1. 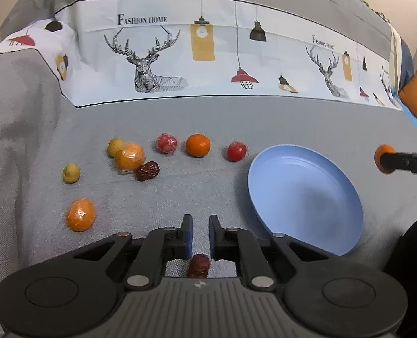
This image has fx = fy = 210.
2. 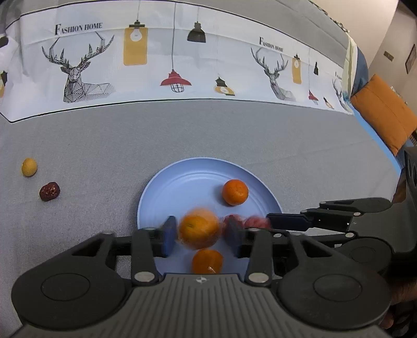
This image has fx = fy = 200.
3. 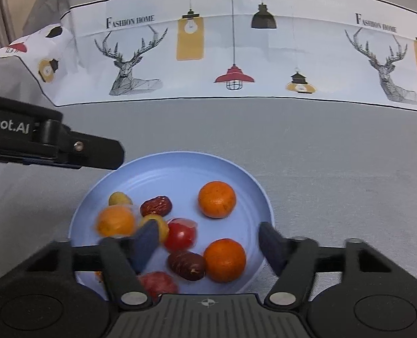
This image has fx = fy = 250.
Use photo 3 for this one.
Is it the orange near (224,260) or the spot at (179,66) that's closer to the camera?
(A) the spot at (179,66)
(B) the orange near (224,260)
B

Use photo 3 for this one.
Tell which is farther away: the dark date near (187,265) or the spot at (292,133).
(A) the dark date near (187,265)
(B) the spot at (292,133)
B

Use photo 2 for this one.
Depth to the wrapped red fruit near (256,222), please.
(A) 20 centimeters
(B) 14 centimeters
A

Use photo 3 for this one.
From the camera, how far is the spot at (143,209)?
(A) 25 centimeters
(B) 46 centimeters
A

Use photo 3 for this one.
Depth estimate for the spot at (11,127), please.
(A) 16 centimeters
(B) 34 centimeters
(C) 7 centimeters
C

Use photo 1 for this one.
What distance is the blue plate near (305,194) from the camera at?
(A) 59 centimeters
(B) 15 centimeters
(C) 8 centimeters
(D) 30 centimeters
D

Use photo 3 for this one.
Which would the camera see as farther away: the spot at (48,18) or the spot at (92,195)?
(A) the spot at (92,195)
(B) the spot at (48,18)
B

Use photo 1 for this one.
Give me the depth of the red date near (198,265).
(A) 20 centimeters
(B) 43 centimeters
A

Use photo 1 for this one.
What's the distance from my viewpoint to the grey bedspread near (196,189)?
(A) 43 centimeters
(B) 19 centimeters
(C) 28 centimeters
C

